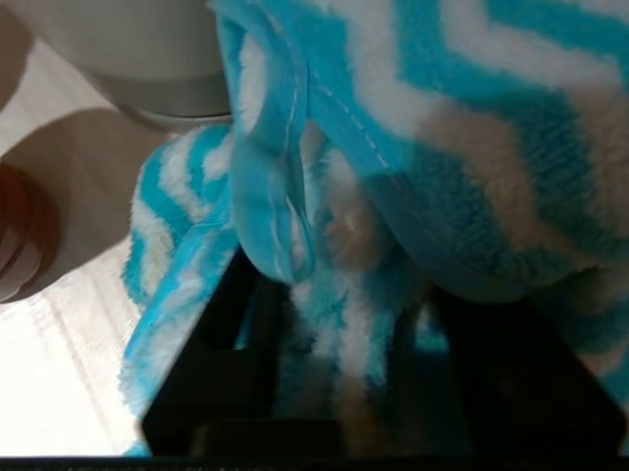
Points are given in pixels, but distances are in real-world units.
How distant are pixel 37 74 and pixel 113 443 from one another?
19.4 cm

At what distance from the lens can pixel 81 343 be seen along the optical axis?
0.201 meters

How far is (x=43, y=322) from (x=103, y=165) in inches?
3.24

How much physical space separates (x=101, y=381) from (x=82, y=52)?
14.2 cm

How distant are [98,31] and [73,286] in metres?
0.124

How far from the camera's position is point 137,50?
144 mm

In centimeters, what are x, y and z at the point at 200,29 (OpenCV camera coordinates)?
(-3.7, -6.6, 13.6)

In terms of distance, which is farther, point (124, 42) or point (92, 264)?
point (92, 264)

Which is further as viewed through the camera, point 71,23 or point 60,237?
point 60,237

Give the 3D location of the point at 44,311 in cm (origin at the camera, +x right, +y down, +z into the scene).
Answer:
(-13.1, 3.7, 20.6)

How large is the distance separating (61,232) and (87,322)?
1.85 inches

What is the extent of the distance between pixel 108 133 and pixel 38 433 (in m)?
0.148

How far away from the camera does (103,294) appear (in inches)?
8.01

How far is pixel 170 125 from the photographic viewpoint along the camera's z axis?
0.204 metres

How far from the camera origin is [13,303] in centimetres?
20.8

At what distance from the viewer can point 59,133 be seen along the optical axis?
22.0cm

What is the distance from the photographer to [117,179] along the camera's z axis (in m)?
0.213

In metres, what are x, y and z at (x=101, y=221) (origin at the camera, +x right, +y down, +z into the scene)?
(-0.106, -0.007, 0.210)

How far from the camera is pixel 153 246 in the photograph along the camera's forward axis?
0.115 meters

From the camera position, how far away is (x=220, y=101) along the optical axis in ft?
0.587

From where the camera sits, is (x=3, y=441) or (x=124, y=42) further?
(x=3, y=441)
